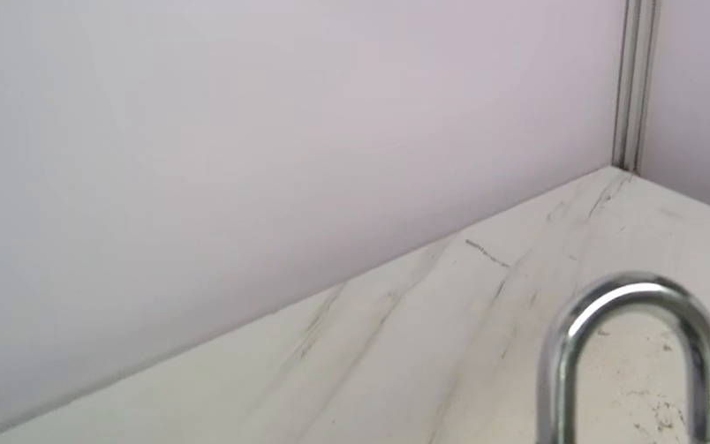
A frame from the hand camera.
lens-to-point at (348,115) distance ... 0.590m.
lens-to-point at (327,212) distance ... 0.614m.
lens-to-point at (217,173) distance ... 0.549m.
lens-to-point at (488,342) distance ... 0.504m.
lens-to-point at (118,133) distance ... 0.504m.
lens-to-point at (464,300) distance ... 0.563m.
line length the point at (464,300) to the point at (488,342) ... 0.065m.
